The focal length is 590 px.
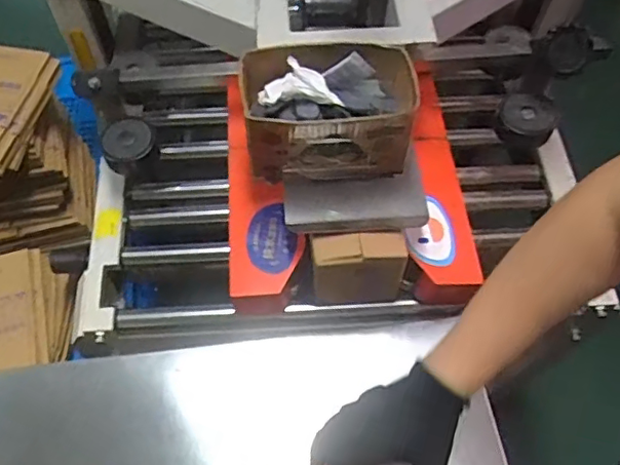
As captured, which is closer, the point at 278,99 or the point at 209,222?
the point at 278,99

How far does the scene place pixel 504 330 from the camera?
50.3 cm

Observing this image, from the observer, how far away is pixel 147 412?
695mm

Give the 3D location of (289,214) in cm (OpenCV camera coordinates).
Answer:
(-2.5, -2.2, 72.8)

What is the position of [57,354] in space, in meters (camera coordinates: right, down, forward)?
(-0.420, 0.204, 0.958)

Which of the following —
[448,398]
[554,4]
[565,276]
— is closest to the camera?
[565,276]

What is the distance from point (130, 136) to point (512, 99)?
1.811ft

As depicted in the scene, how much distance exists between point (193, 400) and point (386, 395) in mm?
276

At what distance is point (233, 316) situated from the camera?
0.794 m

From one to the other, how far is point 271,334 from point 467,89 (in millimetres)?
586

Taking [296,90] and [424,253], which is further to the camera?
[424,253]

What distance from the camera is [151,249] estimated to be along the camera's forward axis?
87.1cm

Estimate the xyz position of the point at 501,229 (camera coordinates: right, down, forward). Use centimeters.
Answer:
(28.7, -0.4, 90.4)

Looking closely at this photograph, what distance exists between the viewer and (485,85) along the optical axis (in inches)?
42.86

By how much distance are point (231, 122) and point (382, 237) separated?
1.102 ft

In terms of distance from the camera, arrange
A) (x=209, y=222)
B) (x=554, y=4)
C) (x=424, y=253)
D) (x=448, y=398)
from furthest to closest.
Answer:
(x=554, y=4)
(x=209, y=222)
(x=424, y=253)
(x=448, y=398)

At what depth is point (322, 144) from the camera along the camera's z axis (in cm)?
68.4

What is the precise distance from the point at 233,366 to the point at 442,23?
0.575 metres

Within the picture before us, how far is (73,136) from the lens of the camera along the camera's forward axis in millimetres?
1219

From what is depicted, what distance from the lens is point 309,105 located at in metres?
0.704

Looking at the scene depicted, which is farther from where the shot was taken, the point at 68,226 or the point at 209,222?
the point at 68,226

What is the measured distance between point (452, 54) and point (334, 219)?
0.318m

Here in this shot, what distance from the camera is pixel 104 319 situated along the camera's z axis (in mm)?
790
